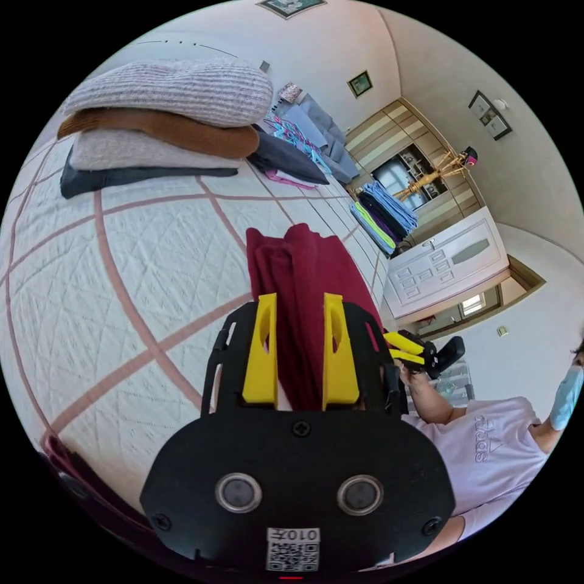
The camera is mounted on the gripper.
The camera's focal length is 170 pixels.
| point 281,211 depth (from camera) | 43 cm. |
| nearest to cam (point 444,266|point 187,372) | Point 187,372. |
| point-to-point distance point 187,372–point 185,357 | 2 cm. |
| depth to point 185,357 | 17 cm. |
